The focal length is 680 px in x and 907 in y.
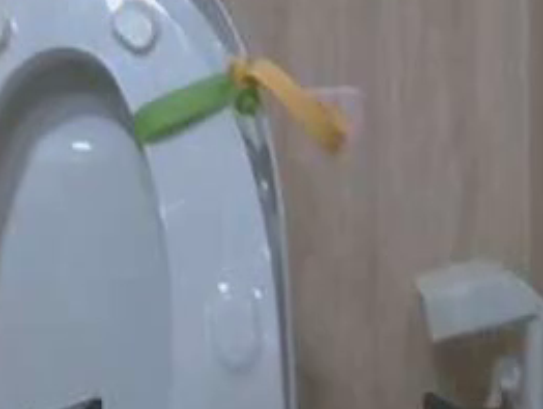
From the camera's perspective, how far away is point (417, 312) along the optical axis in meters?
0.848

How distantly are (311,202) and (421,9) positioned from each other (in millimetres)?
224

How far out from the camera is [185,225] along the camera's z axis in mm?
506

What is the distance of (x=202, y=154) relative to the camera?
0.519 meters

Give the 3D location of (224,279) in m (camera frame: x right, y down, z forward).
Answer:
(-0.036, 0.041, 0.493)

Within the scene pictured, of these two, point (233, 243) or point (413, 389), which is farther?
point (413, 389)

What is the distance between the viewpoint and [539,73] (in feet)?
2.650

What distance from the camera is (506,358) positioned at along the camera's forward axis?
756mm

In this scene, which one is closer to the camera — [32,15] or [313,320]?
[32,15]

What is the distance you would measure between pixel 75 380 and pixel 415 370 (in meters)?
0.456

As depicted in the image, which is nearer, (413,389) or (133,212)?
(133,212)

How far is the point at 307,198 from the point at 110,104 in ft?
1.107

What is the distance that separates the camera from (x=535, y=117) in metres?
0.824

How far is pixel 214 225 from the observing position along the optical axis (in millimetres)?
505

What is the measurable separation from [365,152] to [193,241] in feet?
1.279

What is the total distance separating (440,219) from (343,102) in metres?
0.163

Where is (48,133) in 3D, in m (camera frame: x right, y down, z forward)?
(-0.197, -0.047, 0.574)

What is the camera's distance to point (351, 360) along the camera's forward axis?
85.0 centimetres

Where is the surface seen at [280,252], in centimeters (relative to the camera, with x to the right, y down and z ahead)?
(0.5, 2.6, 49.6)

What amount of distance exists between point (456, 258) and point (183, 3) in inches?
17.84

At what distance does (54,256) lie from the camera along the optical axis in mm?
564
